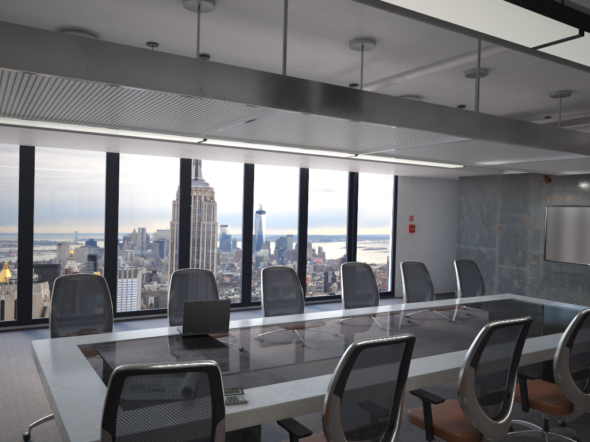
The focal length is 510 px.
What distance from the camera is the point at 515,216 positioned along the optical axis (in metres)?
9.27

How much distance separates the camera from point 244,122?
3276 mm

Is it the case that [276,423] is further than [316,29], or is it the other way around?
[316,29]

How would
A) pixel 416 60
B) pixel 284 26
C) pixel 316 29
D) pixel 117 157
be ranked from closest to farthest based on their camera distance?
pixel 284 26, pixel 316 29, pixel 416 60, pixel 117 157

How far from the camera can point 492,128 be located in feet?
12.4

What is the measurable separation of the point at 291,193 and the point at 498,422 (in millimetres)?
6787

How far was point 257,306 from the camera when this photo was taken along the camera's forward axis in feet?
29.7

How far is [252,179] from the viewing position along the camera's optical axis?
896 centimetres

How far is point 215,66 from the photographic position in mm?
2613

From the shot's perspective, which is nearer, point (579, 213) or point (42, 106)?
point (42, 106)

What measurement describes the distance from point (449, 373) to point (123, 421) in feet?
6.88

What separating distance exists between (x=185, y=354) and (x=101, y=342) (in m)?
0.71

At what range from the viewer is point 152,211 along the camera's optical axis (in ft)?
26.5

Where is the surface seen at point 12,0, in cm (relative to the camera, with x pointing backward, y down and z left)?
(-405, -175, 224)

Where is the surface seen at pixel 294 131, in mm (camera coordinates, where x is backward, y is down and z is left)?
(-3702, -649, 6)

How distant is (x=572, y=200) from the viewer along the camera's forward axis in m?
8.40

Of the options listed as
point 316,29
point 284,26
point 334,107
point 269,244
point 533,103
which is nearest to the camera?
point 284,26

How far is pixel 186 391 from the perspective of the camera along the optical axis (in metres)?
2.02

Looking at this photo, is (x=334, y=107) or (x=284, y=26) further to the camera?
(x=334, y=107)

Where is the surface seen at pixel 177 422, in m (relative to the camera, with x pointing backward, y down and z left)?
(-2.06, 0.81, 0.48)

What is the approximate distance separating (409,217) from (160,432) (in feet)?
30.7

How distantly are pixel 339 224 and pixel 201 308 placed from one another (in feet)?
20.7

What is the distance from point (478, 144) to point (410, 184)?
6798 mm
